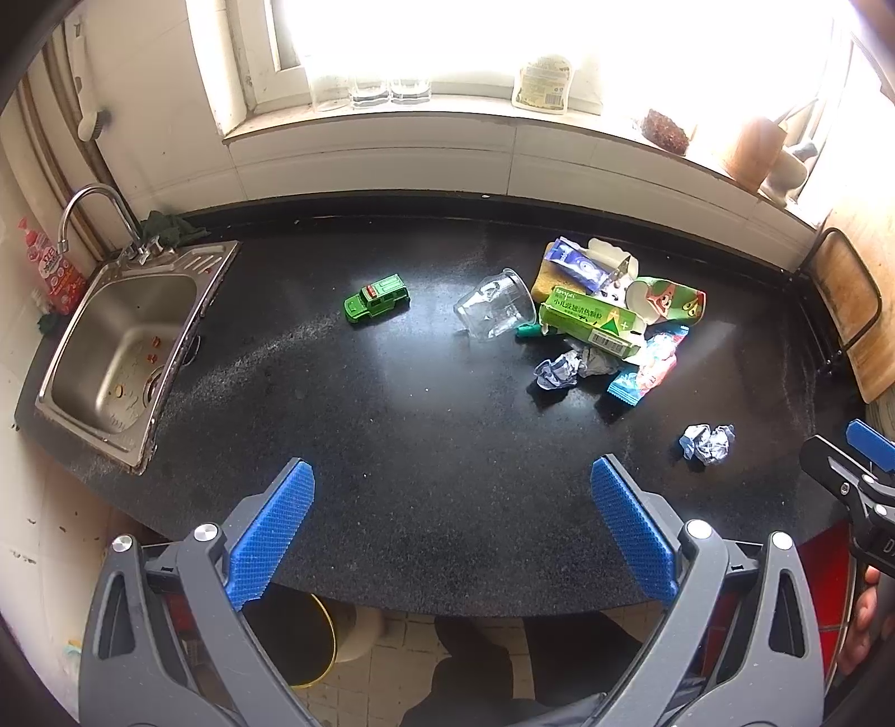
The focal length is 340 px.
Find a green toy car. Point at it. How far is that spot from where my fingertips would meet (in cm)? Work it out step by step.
Where the fingertips would meet: pixel (446, 454), depth ≈ 13.1 cm
Green toy car: pixel (377, 298), depth ≈ 40.3 cm
Ahead = object depth − fingertip depth = 40.3 − 13.1 = 27.2 cm
Right of the fingertips ≈ -8.3 cm
Down from the fingertips ≈ -11.5 cm
Straight-line distance = √(ahead² + right² + down²) = √(27.2² + (-8.3)² + (-11.5)²) = 30.7 cm
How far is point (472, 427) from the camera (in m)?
0.343
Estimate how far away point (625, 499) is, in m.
0.088
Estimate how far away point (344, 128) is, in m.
0.390
